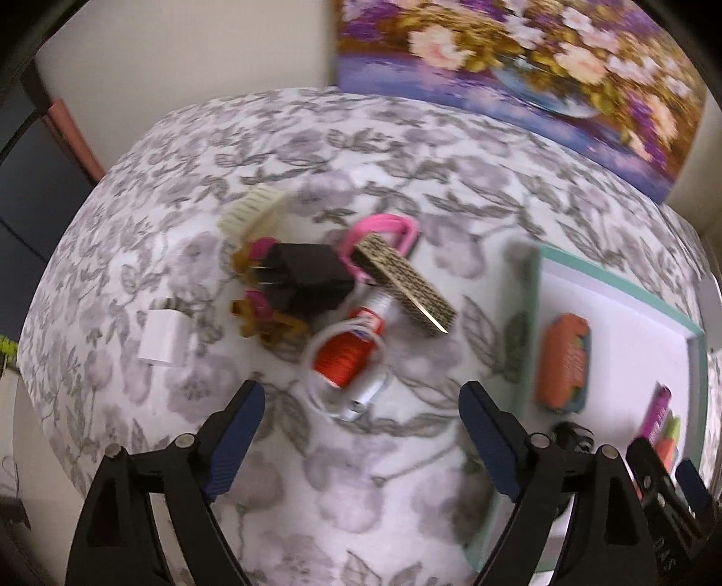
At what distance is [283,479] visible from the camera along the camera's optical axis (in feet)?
0.502

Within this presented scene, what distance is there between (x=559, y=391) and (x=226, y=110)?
1.986ft

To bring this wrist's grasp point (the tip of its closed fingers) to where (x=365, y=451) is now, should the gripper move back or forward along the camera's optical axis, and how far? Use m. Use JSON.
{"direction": "forward", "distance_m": 0.028}

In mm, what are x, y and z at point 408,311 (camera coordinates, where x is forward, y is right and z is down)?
(193, 34, 1)

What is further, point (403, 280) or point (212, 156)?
point (212, 156)

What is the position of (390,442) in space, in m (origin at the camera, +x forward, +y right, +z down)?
(0.160, 0.019, 0.084)

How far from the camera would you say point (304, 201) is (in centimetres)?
24.3

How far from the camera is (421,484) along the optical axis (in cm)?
14.7

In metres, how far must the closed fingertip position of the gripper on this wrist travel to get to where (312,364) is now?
0.038

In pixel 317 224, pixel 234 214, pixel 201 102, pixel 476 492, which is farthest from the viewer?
pixel 201 102

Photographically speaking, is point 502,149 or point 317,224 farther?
point 502,149

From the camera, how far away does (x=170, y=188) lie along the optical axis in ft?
0.931

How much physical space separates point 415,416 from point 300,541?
0.119 m

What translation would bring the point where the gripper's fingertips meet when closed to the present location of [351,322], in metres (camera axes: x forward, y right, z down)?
(0.023, -0.004, -0.028)

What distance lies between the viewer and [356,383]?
0.506 feet

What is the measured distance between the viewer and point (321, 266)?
0.567 ft

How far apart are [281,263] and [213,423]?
0.101 meters

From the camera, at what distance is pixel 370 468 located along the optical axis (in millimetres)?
154

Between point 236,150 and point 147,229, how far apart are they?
15.5 cm

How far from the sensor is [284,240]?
22.7 cm

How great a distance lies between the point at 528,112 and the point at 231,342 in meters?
0.459

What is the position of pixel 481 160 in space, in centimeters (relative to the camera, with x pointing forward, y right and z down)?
(25.4, 13.5, -16.6)

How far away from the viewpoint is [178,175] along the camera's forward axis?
295mm

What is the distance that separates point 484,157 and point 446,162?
2.56 inches

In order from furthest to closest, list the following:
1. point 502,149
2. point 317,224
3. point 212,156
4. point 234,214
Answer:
point 212,156 > point 502,149 > point 317,224 > point 234,214

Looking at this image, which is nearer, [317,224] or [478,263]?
[478,263]

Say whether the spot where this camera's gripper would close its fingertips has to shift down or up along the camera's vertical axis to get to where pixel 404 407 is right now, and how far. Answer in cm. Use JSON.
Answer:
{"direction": "down", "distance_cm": 2.7}
